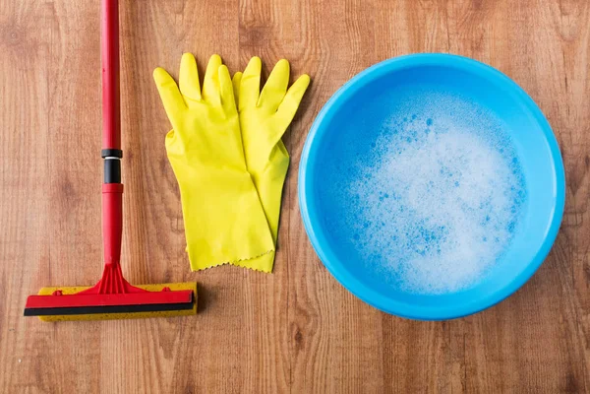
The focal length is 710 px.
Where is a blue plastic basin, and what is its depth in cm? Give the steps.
Pixel: (371, 119)
Opposite edges: (310, 131), (558, 228)
Size in pixels = √((558 - 310)² + (228 - 131)²) = 266 px
Actual size ≈ 37.7 cm
Distance from the camera = focal length · actual size / size in pixels = 710 · 37.7 / 266 = 100.6 cm
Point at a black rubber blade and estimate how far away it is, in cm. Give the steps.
Pixel: (107, 308)
Opposite edges: (25, 312), (194, 304)
Size in pixels = √((194 - 25)² + (312 - 304)²) = 169 px
Actual size ≈ 24.2 cm
Distance from the camera = focal length · actual size / size in pixels = 710 · 24.2 / 169 = 101.7 cm
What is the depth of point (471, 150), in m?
1.083
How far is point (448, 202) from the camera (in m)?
1.080
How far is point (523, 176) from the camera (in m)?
1.072
